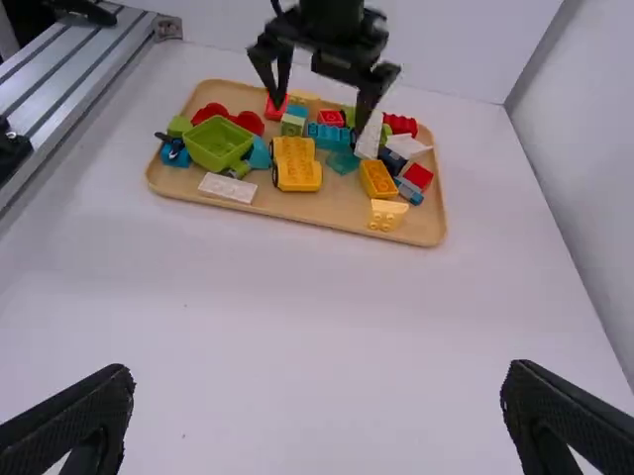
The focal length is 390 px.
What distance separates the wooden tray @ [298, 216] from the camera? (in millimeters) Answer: Depth: 464 mm.
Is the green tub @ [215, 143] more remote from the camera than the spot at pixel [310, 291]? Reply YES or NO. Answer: YES
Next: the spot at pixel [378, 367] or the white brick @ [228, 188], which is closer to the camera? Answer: The spot at pixel [378, 367], it seems.
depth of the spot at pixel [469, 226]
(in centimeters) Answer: That's 52.4 cm.
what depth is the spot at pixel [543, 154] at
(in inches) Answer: I'd estimate 26.0 in.
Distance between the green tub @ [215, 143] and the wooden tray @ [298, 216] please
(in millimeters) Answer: I'd say 147 mm.
